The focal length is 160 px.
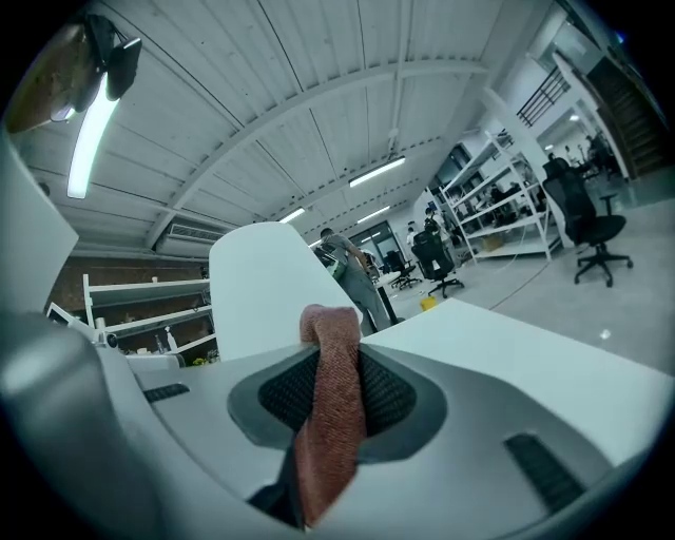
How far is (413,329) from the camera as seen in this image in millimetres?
517

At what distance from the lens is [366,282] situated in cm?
164.8

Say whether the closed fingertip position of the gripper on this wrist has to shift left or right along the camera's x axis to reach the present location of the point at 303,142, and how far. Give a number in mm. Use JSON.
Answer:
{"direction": "left", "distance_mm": 498}

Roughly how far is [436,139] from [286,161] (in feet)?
10.65

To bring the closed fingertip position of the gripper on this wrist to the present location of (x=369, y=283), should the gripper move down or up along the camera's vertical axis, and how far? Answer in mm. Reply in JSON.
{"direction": "down", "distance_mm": 127}

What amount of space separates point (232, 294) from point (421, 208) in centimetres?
599.7

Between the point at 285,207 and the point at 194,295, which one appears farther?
the point at 285,207

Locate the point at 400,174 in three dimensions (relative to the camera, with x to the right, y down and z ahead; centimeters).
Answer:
(162.3, -244.6, 375.4)

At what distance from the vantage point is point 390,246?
200.43 inches

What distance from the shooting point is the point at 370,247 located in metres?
5.22

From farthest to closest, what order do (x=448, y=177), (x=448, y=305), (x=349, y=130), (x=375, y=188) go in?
(x=448, y=177) → (x=375, y=188) → (x=349, y=130) → (x=448, y=305)

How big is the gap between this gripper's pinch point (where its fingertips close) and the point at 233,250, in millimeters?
153

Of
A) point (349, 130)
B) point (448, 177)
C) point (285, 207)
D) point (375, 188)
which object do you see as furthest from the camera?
point (448, 177)

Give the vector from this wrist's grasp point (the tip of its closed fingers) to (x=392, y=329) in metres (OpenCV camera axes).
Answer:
(0.220, 0.199, 0.484)

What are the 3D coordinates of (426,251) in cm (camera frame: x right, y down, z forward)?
(142.8, -24.1, 241.1)

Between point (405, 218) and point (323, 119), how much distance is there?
4.23m

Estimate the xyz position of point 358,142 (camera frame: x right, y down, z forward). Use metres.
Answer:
(0.311, -2.047, 2.247)

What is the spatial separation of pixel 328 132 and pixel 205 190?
1978mm

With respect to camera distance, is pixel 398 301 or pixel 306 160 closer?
pixel 306 160

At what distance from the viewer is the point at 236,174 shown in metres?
1.88

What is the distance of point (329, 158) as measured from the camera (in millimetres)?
2405

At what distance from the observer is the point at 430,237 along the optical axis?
7.603 feet

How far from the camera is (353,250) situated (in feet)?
5.74

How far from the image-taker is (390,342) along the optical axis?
514mm

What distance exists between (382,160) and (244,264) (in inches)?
146.31

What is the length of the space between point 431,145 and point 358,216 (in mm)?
2898

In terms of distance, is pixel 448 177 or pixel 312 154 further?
pixel 448 177
